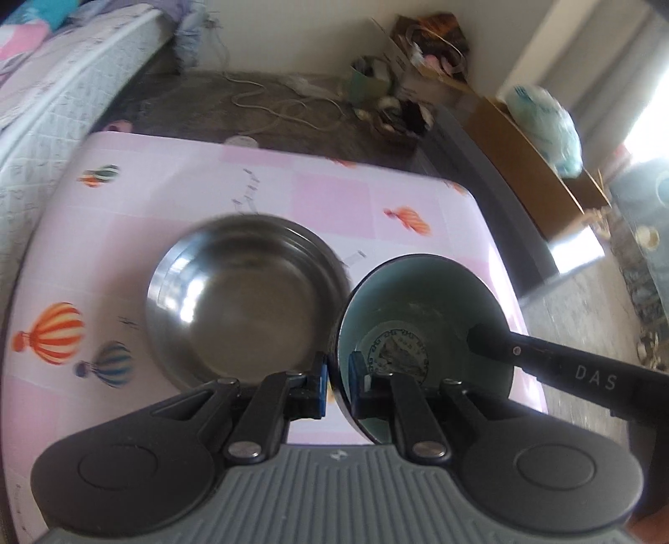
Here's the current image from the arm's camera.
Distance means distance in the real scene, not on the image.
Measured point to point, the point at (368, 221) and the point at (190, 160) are 239mm apart.
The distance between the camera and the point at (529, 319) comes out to 1017mm.
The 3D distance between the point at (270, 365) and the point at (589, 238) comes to 923mm.
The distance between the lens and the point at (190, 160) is 342mm.
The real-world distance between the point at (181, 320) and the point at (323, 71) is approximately 1593mm.
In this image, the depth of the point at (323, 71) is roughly 1343mm.
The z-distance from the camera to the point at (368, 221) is 362mm.
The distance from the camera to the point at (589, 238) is 681mm.
